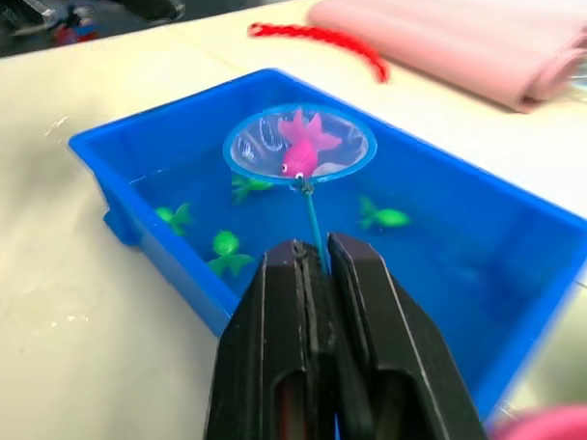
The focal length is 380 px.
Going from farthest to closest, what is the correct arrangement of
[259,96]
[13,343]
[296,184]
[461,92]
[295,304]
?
[461,92] → [259,96] → [13,343] → [296,184] → [295,304]

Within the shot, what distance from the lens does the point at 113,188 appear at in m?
0.235

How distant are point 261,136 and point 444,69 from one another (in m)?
0.417

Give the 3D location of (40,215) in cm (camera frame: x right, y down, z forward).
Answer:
(-22.1, -0.4, 32.7)

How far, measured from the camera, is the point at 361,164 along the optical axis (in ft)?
0.590

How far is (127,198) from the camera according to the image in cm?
22.8

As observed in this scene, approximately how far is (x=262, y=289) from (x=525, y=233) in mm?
234

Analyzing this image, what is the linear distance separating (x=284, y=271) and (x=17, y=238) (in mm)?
327

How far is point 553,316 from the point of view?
18.1 centimetres

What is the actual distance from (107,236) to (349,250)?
282 mm

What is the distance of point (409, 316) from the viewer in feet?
0.209

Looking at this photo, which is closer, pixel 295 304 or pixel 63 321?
pixel 295 304

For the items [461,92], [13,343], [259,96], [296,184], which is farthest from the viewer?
[461,92]

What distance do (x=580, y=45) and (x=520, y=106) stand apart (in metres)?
0.151

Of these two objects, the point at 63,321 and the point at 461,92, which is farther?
the point at 461,92

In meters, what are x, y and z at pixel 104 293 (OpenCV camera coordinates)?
(-0.136, 0.053, 0.270)

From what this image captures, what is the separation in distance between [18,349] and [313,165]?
224 millimetres

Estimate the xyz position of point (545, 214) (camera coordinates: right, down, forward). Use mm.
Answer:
(155, -3, 231)

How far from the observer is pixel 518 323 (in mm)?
180

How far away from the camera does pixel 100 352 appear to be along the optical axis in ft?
0.784

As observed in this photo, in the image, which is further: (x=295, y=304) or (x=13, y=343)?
(x=13, y=343)

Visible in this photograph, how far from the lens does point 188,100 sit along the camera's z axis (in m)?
0.305

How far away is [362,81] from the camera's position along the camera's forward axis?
0.537 meters
